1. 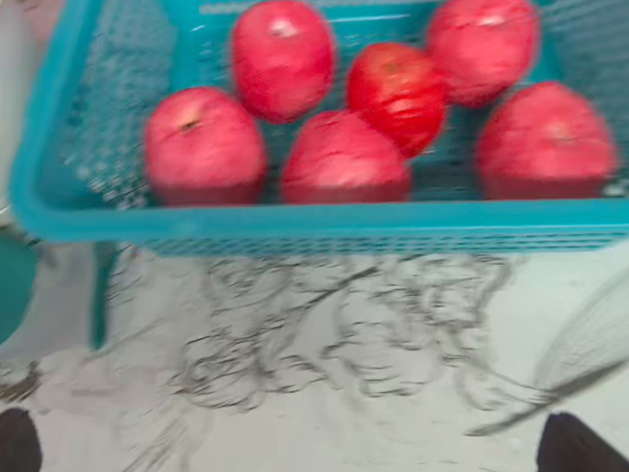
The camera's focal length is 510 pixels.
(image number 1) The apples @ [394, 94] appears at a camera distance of 29.6 cm.
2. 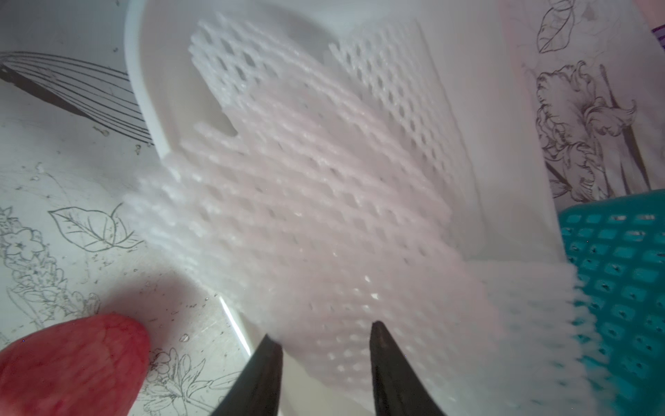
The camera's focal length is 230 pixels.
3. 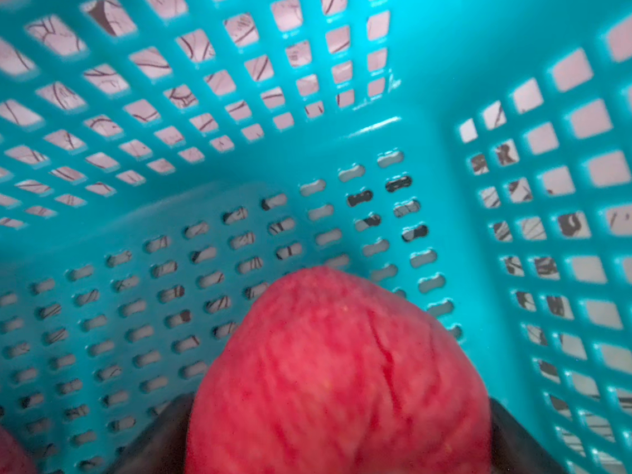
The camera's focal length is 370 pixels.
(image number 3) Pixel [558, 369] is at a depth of 11.0 cm.
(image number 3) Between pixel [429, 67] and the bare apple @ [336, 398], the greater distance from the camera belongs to pixel [429, 67].
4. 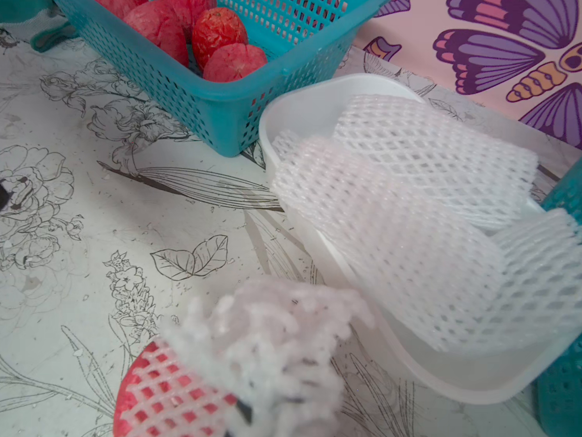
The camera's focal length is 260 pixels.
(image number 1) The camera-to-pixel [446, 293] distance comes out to 30.9 cm.
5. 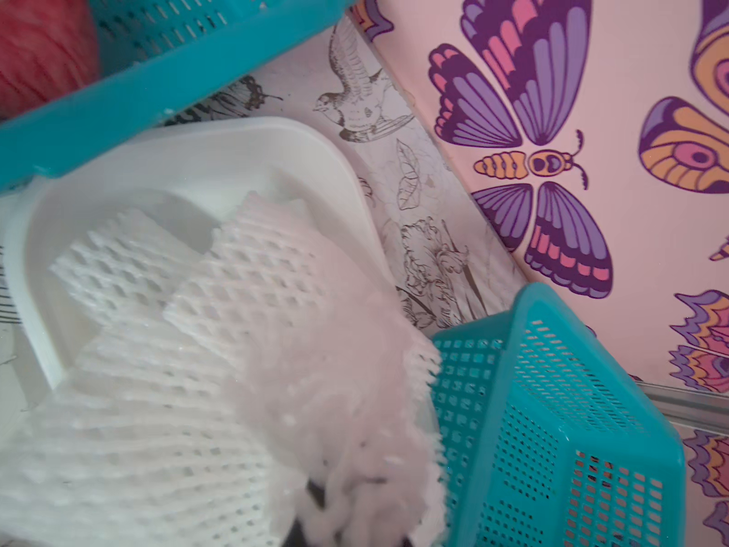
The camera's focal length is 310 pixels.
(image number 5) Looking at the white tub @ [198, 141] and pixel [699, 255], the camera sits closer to the white tub @ [198, 141].
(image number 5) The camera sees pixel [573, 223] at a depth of 35.5 cm.
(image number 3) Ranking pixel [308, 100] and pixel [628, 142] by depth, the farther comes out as pixel [308, 100].
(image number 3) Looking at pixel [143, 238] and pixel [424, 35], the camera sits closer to pixel [424, 35].
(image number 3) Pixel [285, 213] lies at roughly 13.7 cm from the camera.
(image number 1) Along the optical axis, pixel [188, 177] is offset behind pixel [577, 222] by 6.8 cm.
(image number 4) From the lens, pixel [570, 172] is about 25.0 cm away.
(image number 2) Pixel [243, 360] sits 17.0 cm from the camera.
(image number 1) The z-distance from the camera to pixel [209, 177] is 27.5 cm.
